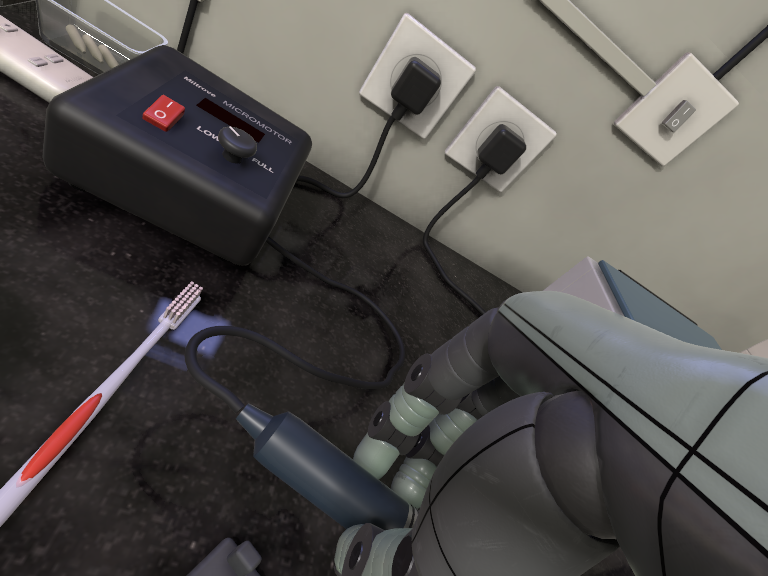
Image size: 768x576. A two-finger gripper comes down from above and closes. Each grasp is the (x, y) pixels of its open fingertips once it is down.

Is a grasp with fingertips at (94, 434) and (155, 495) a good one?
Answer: No

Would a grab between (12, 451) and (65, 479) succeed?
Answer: Yes

